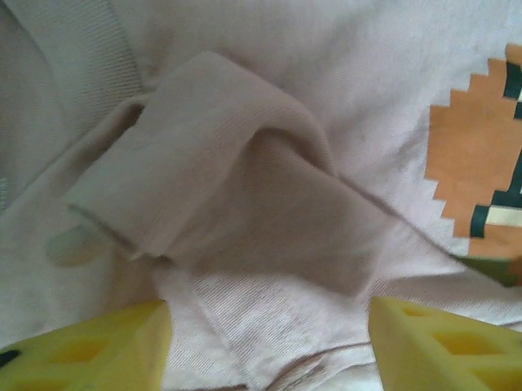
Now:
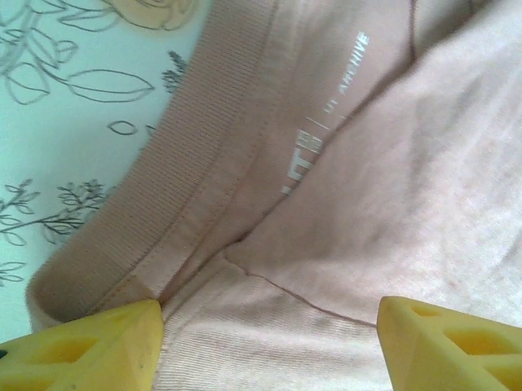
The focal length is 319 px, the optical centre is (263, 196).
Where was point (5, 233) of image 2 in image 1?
out of view
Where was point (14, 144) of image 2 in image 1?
out of view
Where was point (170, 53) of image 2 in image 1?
out of view
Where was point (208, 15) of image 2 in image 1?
out of view
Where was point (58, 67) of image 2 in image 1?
out of view
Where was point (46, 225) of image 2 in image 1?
out of view
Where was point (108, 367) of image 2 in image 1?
on the gripper
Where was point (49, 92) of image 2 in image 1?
out of view
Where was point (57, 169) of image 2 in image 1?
out of view
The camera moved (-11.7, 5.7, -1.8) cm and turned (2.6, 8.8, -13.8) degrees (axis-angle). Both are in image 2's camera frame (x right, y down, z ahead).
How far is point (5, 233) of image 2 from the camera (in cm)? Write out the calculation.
In image 1: out of view, so can't triangulate
Depth ≈ 8.2 cm
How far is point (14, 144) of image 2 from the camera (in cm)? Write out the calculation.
In image 1: out of view, so can't triangulate
Depth ≈ 7.9 cm
